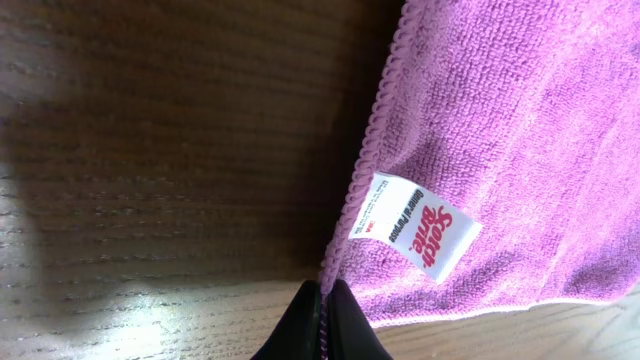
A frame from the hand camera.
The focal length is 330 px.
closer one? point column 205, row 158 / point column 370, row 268 Closer: point column 205, row 158
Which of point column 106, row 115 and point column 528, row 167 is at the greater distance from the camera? Farther: point column 528, row 167
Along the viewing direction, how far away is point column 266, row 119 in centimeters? About 7.7 centimetres from the camera.
